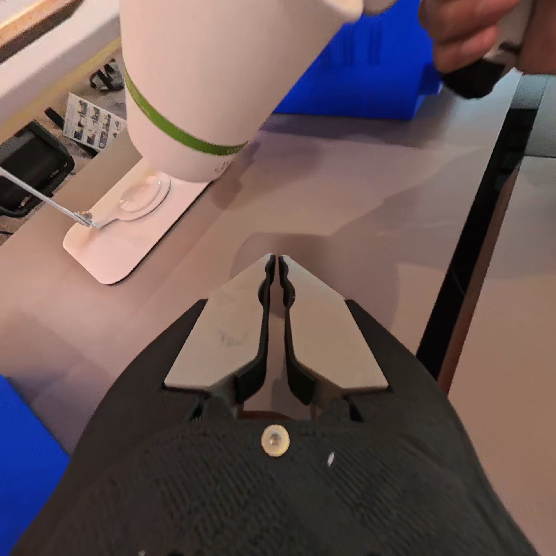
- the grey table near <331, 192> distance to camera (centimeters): 22.6
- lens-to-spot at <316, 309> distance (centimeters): 9.1
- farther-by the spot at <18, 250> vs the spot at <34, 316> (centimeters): 8.3
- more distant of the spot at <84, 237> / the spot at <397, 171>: spot at <84, 237>
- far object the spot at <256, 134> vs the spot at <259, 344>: spot at <256, 134>
